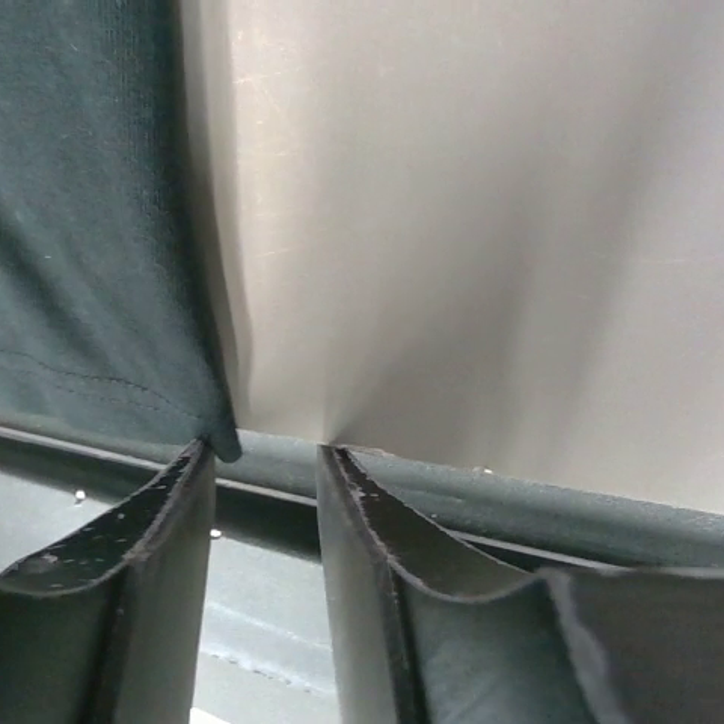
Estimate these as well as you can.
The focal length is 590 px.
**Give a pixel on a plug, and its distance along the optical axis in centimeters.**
Plug not found.

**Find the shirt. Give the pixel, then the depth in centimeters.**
(9, 198), 12.4 cm

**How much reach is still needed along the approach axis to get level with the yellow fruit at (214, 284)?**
No yellow fruit in view.

